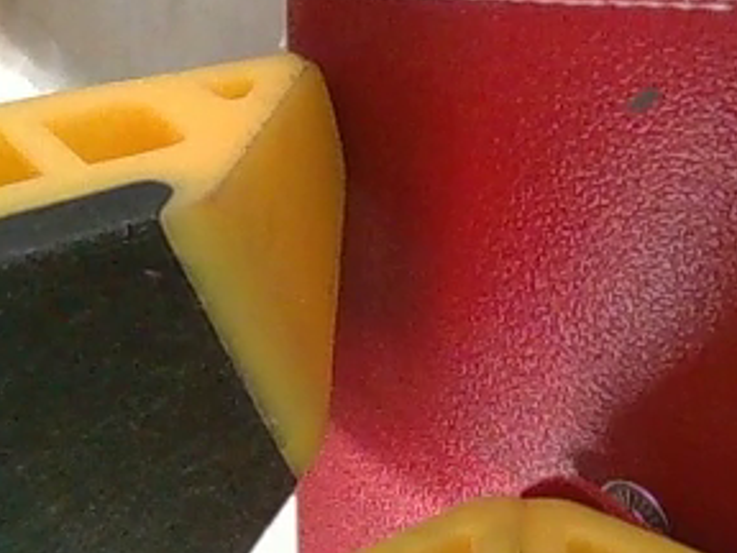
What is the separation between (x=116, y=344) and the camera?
0.079 meters

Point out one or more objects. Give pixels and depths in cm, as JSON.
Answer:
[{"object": "single metal snap", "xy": [638, 503], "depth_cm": 9.2}]

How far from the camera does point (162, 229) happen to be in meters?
0.077

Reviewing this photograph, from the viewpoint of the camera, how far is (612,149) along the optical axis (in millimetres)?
84

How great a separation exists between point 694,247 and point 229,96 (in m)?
0.048

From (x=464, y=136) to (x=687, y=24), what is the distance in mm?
26

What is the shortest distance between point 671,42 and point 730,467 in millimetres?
36

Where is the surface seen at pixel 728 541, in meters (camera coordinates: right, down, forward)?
(0.031, 0.023, 0.086)

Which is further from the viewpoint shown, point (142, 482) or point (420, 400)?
point (420, 400)

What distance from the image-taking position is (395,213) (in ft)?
0.348

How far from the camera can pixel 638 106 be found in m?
0.081

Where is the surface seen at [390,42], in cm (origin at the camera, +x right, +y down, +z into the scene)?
(0.2, -2.3, 10.0)

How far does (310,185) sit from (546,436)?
33mm

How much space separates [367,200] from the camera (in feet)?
0.361

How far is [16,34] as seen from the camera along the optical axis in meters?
0.190

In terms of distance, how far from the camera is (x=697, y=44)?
0.249ft

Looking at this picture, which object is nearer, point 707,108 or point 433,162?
point 707,108
